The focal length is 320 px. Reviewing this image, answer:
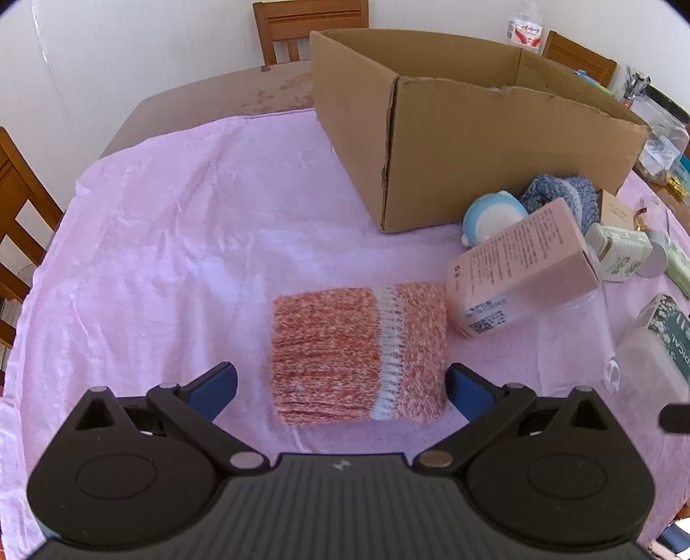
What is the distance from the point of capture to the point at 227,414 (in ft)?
0.478

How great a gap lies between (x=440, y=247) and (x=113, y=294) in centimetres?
23.2

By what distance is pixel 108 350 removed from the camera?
6.41 inches

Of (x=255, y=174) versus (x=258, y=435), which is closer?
(x=258, y=435)

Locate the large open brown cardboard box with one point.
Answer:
(470, 142)

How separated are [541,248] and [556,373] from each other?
0.084m

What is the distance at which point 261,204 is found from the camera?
238 mm

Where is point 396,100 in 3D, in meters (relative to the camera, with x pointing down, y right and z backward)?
(-0.094, 0.027, -0.138)

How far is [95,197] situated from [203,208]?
164mm

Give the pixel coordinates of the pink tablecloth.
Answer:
(173, 241)

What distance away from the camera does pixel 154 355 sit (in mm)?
163

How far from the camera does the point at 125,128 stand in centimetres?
39.0

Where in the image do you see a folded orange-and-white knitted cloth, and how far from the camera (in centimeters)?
(360, 356), 13.1 centimeters

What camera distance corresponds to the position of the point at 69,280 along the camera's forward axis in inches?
7.58

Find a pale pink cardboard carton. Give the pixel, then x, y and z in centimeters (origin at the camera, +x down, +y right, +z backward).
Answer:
(524,267), at (-1.0, 8.0, -12.5)

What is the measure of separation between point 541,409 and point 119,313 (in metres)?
0.234

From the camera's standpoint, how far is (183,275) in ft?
0.643

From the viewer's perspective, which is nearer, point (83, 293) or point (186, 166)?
point (83, 293)

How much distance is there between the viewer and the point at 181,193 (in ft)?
0.814

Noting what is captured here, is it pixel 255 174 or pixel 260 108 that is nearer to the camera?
pixel 255 174

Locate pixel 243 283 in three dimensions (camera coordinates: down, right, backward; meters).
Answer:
(-0.003, -0.061, -0.192)
